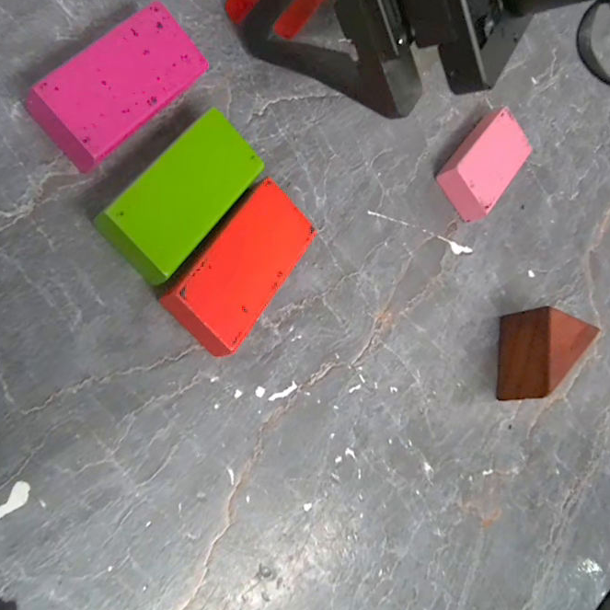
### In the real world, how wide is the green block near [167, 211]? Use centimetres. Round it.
~3 cm

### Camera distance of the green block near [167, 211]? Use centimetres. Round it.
~21 cm

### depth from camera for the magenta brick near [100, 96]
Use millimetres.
~206 mm

